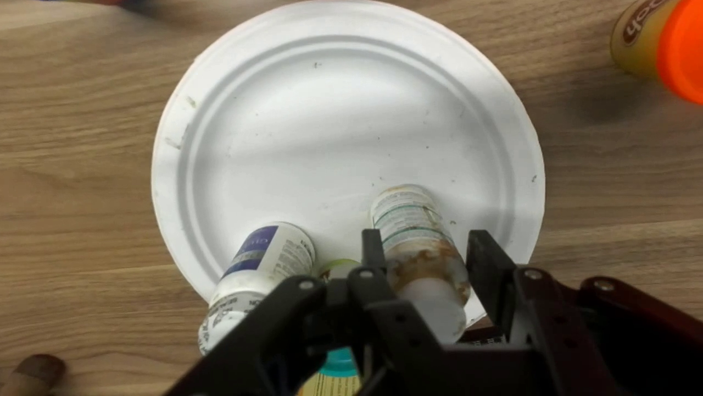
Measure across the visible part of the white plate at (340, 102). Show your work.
Physical size ≈ 19.7 cm
Edge pixels: (153, 162), (528, 119)
Size in pixels = √((528 − 153)² + (162 − 119)²) = 377 px
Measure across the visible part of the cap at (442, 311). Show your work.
Physical size ≈ 2.6 cm
Edge pixels: (415, 280), (462, 333)
Size in pixels = √((462 − 415)² + (333 − 280)²) = 71 px
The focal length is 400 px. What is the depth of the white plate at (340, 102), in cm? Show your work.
Distance = focal length × physical size ÷ size in pixels = 400 × 19.7 ÷ 377 = 20.9 cm
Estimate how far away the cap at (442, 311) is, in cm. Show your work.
Distance = focal length × physical size ÷ size in pixels = 400 × 2.6 ÷ 71 = 14.6 cm
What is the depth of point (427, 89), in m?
0.211
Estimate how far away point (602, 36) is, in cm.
20.2
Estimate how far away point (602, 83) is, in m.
0.211
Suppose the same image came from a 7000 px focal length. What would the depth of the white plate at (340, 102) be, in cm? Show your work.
Distance = focal length × physical size ÷ size in pixels = 7000 × 19.7 ÷ 377 = 365.8 cm
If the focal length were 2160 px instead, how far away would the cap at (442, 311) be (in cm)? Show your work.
Distance = focal length × physical size ÷ size in pixels = 2160 × 2.6 ÷ 71 = 79.1 cm
